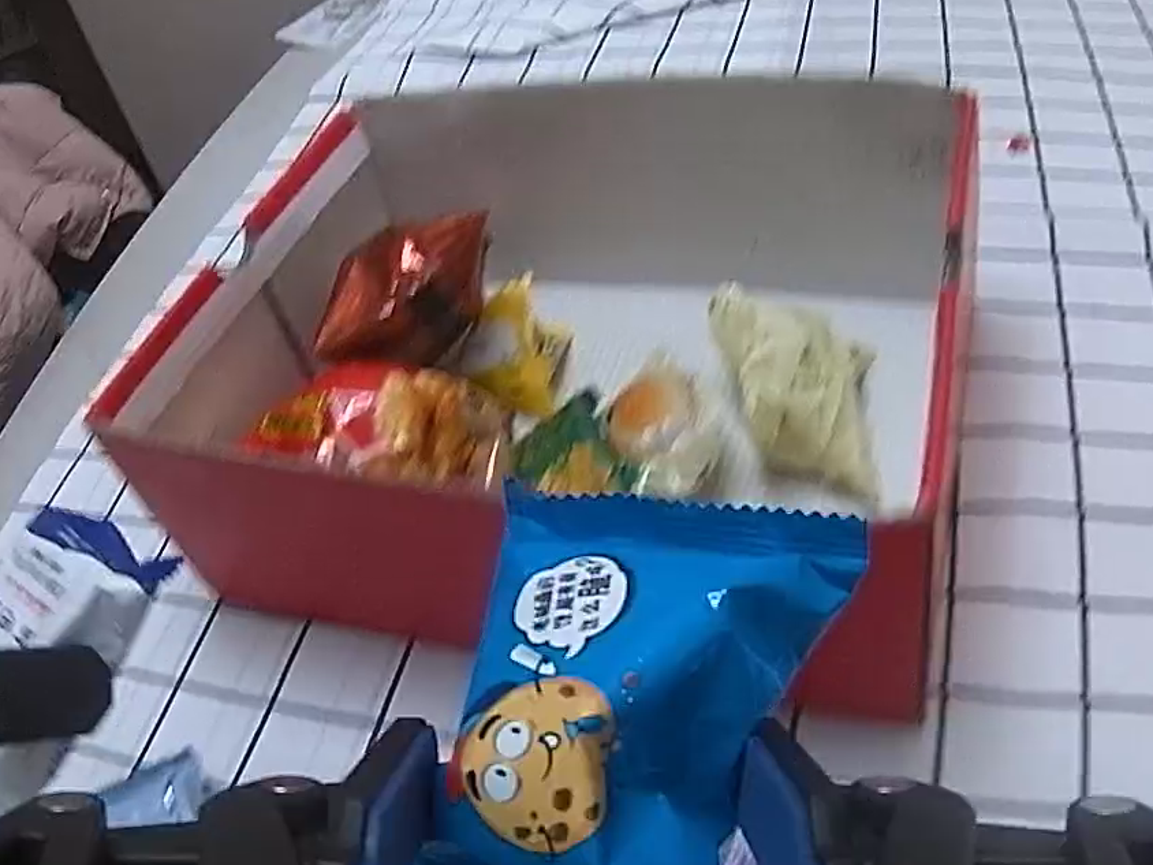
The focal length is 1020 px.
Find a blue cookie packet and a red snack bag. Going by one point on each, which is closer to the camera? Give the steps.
Blue cookie packet: at (645, 630), depth ≈ 13.5 cm
Red snack bag: at (409, 290), depth ≈ 38.4 cm
Depths: 13.5 < 38.4
Closer: blue cookie packet
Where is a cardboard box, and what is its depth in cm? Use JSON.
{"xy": [834, 198], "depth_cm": 39.9}
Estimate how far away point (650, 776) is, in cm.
13.2
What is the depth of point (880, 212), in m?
0.396
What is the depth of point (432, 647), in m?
0.365
